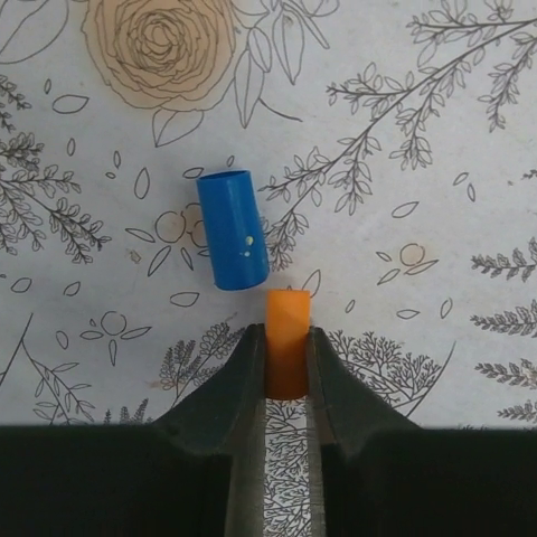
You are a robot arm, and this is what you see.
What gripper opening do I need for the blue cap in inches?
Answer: 0.6 inches
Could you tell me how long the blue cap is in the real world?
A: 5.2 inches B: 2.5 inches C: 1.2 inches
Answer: C
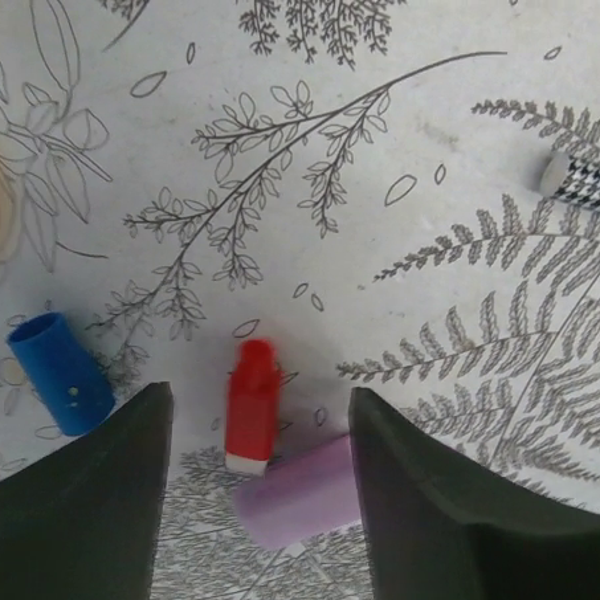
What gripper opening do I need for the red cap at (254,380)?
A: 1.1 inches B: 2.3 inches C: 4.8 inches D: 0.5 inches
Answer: D
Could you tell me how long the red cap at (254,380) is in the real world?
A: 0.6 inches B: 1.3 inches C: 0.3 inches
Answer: B
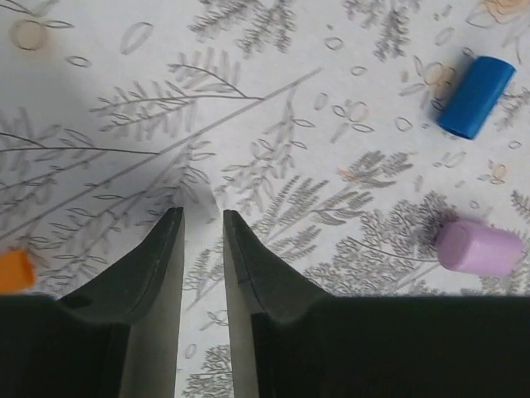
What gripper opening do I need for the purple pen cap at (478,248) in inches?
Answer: 0.9 inches
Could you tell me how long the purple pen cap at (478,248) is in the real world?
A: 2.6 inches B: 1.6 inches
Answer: B
